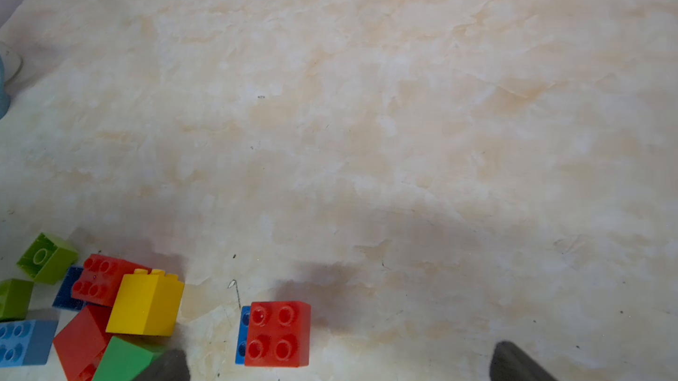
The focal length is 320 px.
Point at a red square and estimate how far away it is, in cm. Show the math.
Position in the image: (281, 319)
Edges: (248, 332), (309, 335)
Size in the image = √((309 − 248)² + (335 − 332)²) = 61 px
True size ≈ 3.5 cm
Depth = focal length × true size ÷ size in the image = 320 × 3.5 ÷ 61 = 18.4 cm
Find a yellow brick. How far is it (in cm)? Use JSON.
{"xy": [149, 296], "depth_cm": 23.1}
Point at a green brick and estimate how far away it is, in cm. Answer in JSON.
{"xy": [49, 257], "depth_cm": 28.0}
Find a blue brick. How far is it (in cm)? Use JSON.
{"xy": [2, 345], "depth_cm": 25.2}
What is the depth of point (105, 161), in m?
0.344
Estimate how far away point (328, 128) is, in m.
0.301
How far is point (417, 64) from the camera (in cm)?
31.2
